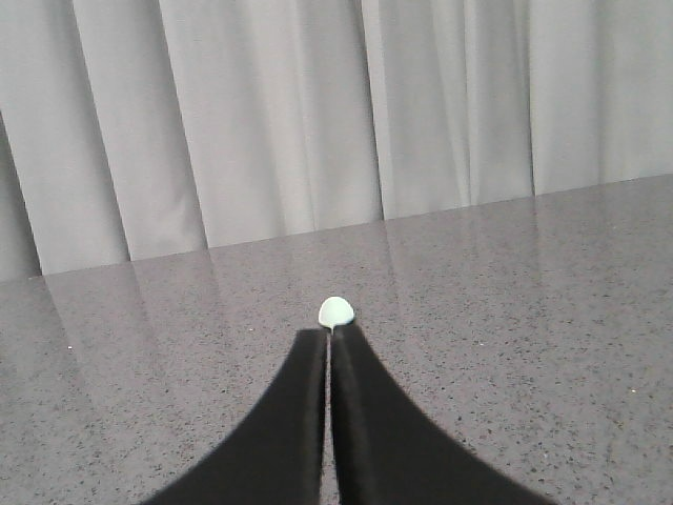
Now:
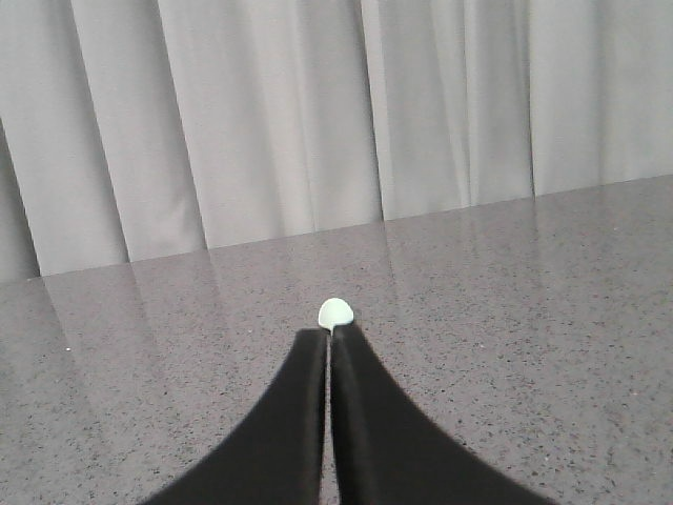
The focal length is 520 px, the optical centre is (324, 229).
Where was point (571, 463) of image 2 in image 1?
[570, 460]
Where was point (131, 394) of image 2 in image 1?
[133, 391]
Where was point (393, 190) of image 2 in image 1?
[394, 190]
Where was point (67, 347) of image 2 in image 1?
[69, 346]
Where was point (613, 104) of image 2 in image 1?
[613, 104]
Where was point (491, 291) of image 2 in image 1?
[491, 290]
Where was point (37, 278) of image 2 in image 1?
[38, 277]
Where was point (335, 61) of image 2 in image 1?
[336, 61]
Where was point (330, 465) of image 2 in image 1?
[331, 462]
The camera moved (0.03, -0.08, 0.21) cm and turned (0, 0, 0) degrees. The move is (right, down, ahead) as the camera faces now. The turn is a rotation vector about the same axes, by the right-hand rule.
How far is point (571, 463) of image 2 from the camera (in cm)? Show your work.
Same point in image 1: (570, 460)
Lens distortion: small
Corrected for the turn = (570, 460) rotated by (0, 0, 0) degrees = (570, 460)
Shift in y = 460 - 463 = -3 px, too small to triangulate
Depth by eye: about 27.0 cm
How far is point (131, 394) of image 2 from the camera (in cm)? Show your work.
Same point in image 1: (133, 391)
Lens distortion: small
Corrected for the turn = (133, 391) rotated by (0, 0, 0) degrees = (133, 391)
Shift in y = 391 - 394 = -3 px, too small to triangulate
Depth by eye: about 41.0 cm
